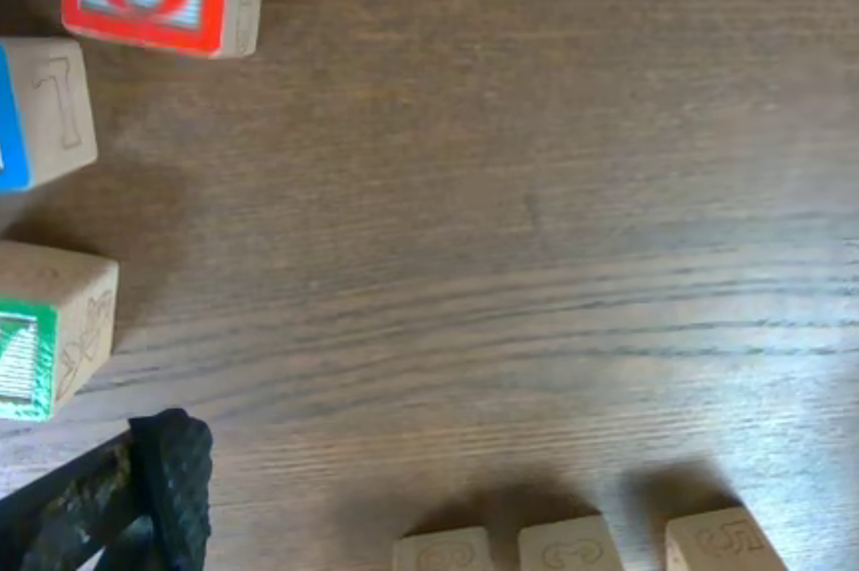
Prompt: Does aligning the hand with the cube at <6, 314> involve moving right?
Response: No

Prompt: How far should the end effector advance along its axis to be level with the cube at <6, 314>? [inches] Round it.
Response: 2 in ahead.

